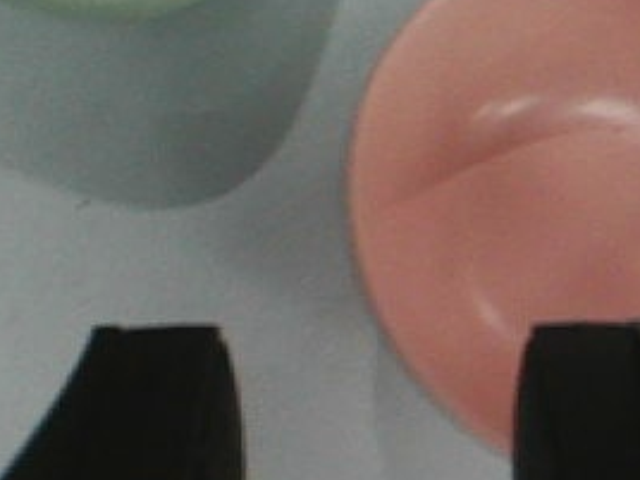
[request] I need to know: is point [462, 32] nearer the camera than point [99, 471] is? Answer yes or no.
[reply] no
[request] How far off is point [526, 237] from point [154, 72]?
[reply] About 5 inches.
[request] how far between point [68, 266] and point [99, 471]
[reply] The distance is about 10 inches.
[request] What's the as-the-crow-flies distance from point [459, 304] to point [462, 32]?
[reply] About 3 inches apart.
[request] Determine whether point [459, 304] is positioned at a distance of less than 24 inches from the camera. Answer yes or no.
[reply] yes
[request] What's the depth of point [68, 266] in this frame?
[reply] Approximately 13 inches.
